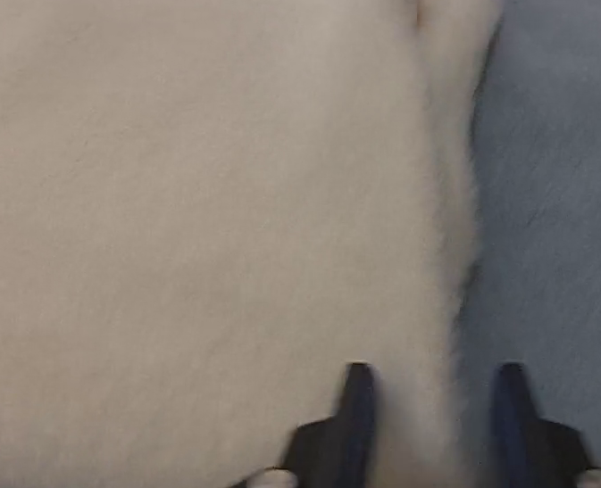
Prompt: Going by depth from the camera, is the surface at (425,2) the nearer one relative to the surface at (47,322)?
Response: No

Prompt: depth of the surface at (84,319)
Response: The depth of the surface at (84,319) is 5.3 inches.

Prompt: Can you tell if the surface at (376,118) is more than 2.8 inches away from the camera?
Response: Yes

Prompt: Estimate the true distance between the surface at (511,312) and the surface at (425,2).
Response: The distance from the surface at (511,312) to the surface at (425,2) is 5.5 inches.

Prompt: The surface at (511,312) is it farther from camera than the surface at (202,417)?
Response: Yes

Prompt: Using depth, how far is the surface at (488,366) from the surface at (47,322)?
Response: Between the surface at (488,366) and the surface at (47,322), the distance is 4.7 inches.

Prompt: the depth at the surface at (488,366)?
Response: Along the camera's viewing axis, the surface at (488,366) is 5.4 inches out.

